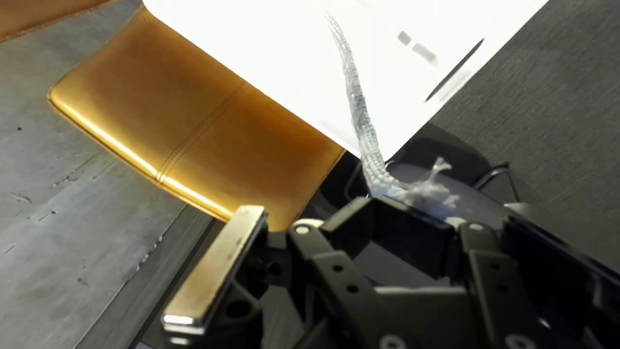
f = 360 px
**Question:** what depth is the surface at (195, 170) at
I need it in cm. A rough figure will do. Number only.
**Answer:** 47

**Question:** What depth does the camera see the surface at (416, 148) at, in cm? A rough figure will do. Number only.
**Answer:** 145

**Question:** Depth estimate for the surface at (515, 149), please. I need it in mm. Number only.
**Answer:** 1358

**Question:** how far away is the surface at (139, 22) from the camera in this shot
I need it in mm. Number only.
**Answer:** 544

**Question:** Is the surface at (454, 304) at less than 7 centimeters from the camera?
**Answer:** Nope

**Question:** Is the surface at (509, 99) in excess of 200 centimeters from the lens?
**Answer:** Nope

